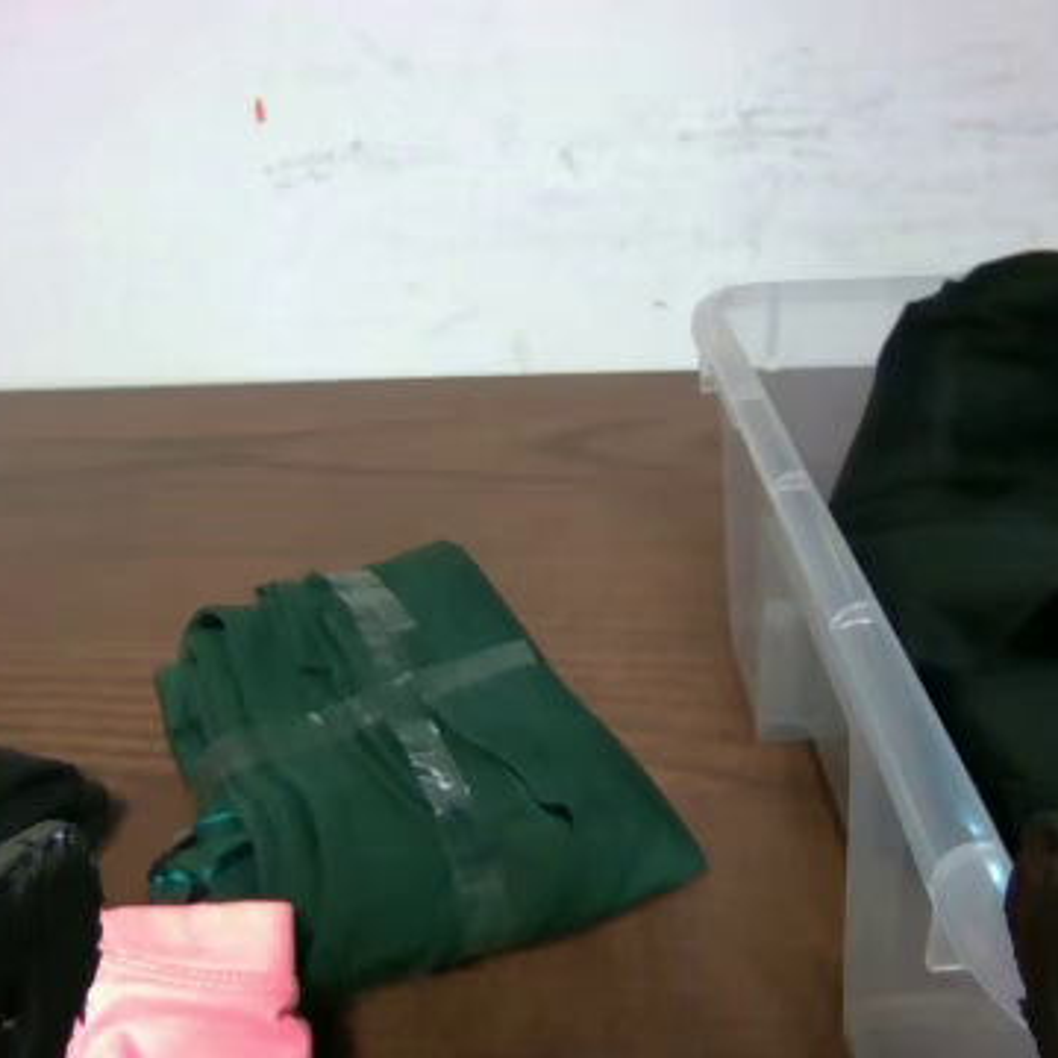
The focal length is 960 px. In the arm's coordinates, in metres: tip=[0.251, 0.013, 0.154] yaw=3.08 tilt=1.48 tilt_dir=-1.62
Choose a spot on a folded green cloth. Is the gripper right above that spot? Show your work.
Folded green cloth: at (424, 747)
Going straight down, the gripper lands: below the image
Offset right in the image ≈ -0.036 m
Offset up in the image ≈ 0.141 m
Image right, in the arm's axes = (cos(yaw), sin(yaw)) = (cos(3.08), sin(3.08)) = (-0.998, 0.062)
Image up, in the arm's axes = (-sin(yaw), cos(yaw)) = (-0.062, -0.998)
Move = offset right · image right + offset up · image up = -0.036 · (-0.998, 0.062) + 0.141 · (-0.062, -0.998) = (0.027, -0.143) m
Target = tip + move = (0.251, 0.013) + (0.027, -0.143) = (0.278, -0.130) m
Length of the move = √(0.027² + (-0.143)²) = 0.146 m
Lined up (within 0.02 m)? 0.146 ≥ 0.02, so no
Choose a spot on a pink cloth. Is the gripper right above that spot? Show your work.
Pink cloth: at (189, 985)
Going straight down, the gripper lands: below the image
Offset right in the image ≈ -0.078 m
Offset up in the image ≈ 0.059 m
Image right, in the arm's axes = (cos(yaw), sin(yaw)) = (cos(3.08), sin(3.08)) = (-0.998, 0.062)
Image up, in the arm's axes = (-sin(yaw), cos(yaw)) = (-0.062, -0.998)
Move = offset right · image right + offset up · image up = -0.078 · (-0.998, 0.062) + 0.059 · (-0.062, -0.998) = (0.074, -0.064) m
Target = tip + move = (0.251, 0.013) + (0.074, -0.064) = (0.325, -0.051) m
Length of the move = √(0.074² + (-0.064)²) = 0.098 m
Lined up (within 0.02 m)? 0.098 ≥ 0.02, so no
